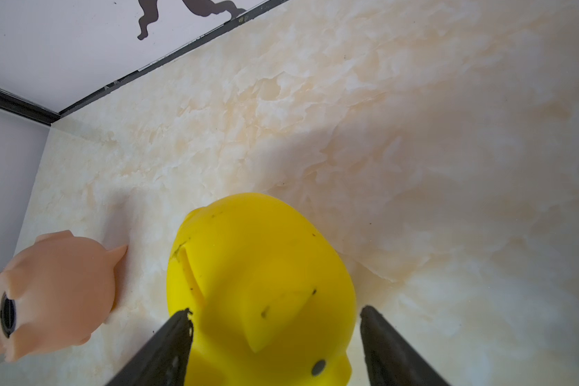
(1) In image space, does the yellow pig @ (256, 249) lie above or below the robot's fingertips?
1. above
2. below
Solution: 1
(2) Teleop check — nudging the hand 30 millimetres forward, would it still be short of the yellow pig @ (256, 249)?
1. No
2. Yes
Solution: 1
